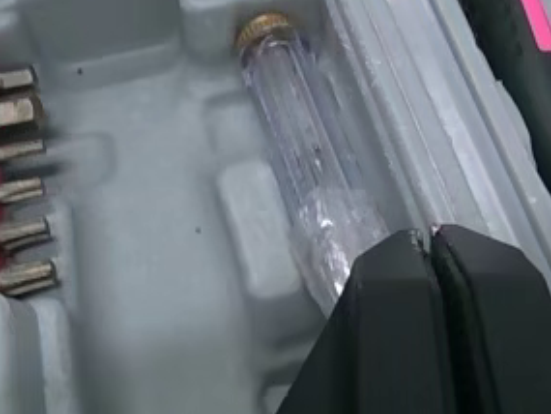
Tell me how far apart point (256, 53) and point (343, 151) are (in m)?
0.024

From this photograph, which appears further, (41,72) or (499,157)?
(41,72)

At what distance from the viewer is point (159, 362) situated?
11.3cm

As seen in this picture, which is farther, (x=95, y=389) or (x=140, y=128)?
(x=140, y=128)

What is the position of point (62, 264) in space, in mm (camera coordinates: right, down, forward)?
(-32, 8, 117)

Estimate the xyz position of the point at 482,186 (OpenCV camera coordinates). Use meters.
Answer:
(0.031, -0.003, 0.111)

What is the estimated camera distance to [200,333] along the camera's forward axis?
115 mm

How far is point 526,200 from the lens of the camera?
11.0 cm

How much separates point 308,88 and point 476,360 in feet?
0.231

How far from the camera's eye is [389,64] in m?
0.121

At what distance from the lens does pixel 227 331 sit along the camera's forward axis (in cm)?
11.5

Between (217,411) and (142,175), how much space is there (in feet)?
0.135

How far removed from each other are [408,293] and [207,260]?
0.050m

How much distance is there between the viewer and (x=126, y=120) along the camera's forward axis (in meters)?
0.134

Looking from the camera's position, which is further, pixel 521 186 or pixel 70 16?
pixel 70 16

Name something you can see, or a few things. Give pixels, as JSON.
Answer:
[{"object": "clear tester", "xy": [306, 163]}]

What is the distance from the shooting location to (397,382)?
0.065 m

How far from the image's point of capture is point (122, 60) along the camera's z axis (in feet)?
0.454
